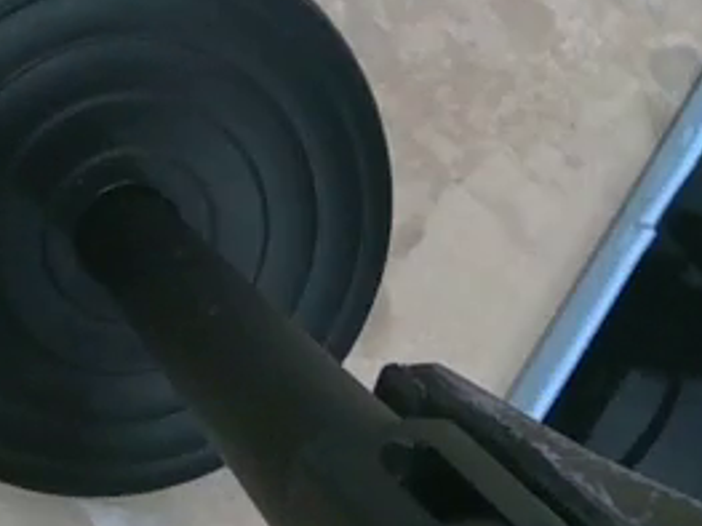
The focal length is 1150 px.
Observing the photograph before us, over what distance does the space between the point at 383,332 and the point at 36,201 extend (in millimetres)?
94

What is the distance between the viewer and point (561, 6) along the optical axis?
290 mm

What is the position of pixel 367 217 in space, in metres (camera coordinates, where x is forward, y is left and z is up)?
(0.250, -0.002, 0.010)

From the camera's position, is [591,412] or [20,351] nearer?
[20,351]

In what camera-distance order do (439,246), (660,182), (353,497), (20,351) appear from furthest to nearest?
1. (660,182)
2. (439,246)
3. (20,351)
4. (353,497)

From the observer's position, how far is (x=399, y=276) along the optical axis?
27.3 centimetres

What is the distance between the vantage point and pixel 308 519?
11.4 centimetres

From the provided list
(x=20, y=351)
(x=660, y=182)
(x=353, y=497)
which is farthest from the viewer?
(x=660, y=182)

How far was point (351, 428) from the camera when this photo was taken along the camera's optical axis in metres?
0.125

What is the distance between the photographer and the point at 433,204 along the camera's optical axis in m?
0.276

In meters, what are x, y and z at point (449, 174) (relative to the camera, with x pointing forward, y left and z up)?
(0.278, -0.022, 0.021)

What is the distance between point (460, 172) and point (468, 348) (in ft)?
0.137

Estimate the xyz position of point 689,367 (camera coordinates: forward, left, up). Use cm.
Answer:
(30.8, -8.1, -2.5)

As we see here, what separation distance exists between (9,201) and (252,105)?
0.175ft

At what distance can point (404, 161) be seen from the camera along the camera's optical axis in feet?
0.890

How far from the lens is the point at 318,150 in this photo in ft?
0.791

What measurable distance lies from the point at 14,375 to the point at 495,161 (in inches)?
5.03

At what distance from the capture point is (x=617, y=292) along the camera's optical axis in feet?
0.967

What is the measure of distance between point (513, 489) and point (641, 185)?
20.5 centimetres

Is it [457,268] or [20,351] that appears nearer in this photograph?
[20,351]

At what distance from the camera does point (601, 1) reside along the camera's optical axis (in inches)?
11.65

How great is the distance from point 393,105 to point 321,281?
0.160 feet
